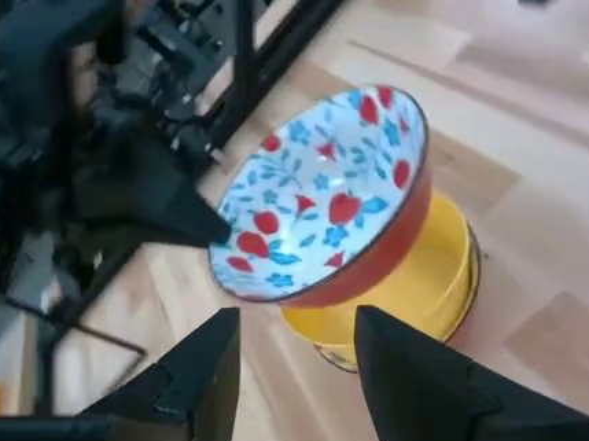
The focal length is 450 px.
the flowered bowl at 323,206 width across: 113 millimetres.
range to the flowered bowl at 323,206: 244 millimetres.
